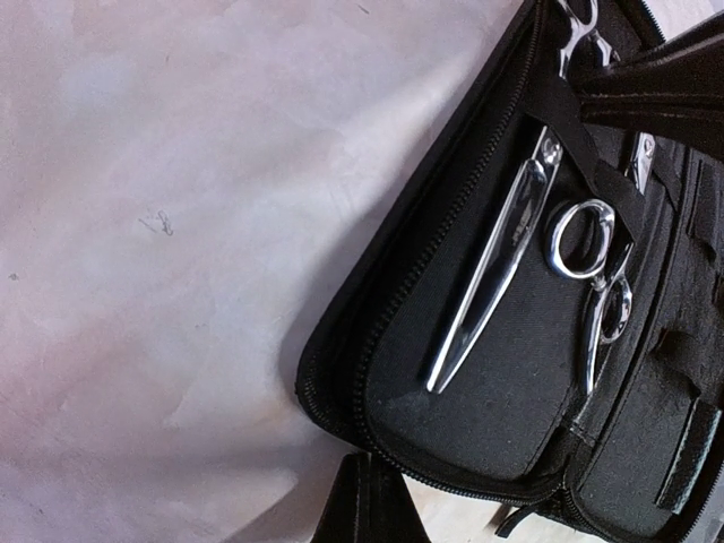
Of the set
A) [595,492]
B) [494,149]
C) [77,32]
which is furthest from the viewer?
[595,492]

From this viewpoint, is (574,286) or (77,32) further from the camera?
(574,286)

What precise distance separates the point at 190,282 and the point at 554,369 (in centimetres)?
10.6

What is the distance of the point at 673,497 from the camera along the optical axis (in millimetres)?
125

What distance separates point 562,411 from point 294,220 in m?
0.104

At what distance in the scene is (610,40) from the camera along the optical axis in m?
0.125

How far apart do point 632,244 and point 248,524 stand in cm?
14.7

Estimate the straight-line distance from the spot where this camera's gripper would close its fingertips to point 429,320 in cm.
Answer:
4.2

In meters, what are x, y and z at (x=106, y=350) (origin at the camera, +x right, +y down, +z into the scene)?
(-0.054, 0.016, 0.071)

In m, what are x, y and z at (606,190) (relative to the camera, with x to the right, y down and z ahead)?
(0.080, -0.027, 0.113)

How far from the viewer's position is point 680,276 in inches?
5.58

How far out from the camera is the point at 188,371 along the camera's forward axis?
78 millimetres

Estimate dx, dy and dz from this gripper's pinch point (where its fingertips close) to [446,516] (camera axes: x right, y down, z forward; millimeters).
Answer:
(25, 27, 16)

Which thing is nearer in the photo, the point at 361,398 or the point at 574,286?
the point at 361,398

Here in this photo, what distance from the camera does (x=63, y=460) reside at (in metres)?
0.066

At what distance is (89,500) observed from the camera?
2.69 inches

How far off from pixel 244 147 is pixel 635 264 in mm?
139

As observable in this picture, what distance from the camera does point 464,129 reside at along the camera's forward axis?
98mm

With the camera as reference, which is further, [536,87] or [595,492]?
[595,492]

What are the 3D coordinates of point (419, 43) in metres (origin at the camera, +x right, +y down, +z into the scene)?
(0.015, -0.063, 0.097)

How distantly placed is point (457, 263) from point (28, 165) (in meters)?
0.102

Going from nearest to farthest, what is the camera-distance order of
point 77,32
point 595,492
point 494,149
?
point 77,32, point 494,149, point 595,492

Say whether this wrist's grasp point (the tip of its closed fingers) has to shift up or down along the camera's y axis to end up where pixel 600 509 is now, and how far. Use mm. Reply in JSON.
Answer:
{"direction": "down", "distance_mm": 46}

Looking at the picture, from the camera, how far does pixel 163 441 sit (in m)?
0.076

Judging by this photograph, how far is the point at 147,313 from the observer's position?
7.5cm

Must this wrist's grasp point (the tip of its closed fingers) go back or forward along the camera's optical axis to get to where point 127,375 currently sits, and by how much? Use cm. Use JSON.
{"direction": "back", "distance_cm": 2.1}

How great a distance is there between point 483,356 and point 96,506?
10.6 centimetres
